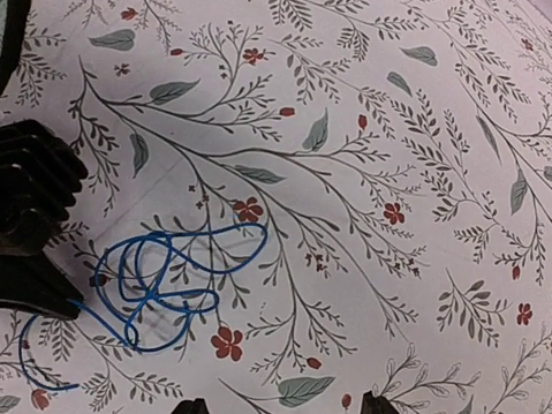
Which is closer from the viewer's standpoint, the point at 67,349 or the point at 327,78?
the point at 67,349

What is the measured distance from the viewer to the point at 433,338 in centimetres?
22.2

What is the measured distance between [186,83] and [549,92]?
320 mm

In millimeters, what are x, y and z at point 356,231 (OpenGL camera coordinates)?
(48, -14, -231)

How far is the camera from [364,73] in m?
0.261

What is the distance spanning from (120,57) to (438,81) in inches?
9.05

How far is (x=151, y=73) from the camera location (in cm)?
23.5

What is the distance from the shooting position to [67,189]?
97 millimetres

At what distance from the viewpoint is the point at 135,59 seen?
0.236 meters

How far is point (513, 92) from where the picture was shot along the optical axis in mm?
286

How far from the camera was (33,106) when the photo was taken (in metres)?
0.217

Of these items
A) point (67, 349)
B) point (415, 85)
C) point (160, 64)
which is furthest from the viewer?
point (415, 85)

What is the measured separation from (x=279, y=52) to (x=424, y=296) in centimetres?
18.6

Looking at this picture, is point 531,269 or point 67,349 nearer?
point 67,349

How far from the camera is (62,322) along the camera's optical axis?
0.625 ft

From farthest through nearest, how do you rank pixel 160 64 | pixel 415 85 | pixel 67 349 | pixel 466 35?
pixel 466 35, pixel 415 85, pixel 160 64, pixel 67 349

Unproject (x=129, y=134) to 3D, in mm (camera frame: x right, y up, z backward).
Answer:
(-88, 44, -223)

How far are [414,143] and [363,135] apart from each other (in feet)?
0.123

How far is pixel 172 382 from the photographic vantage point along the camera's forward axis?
193 mm

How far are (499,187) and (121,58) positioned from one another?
281 millimetres

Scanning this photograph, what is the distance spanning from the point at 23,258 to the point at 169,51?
16.2 cm

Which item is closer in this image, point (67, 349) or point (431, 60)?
point (67, 349)

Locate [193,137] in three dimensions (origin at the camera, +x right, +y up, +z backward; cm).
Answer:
(-5.0, 4.1, -22.9)
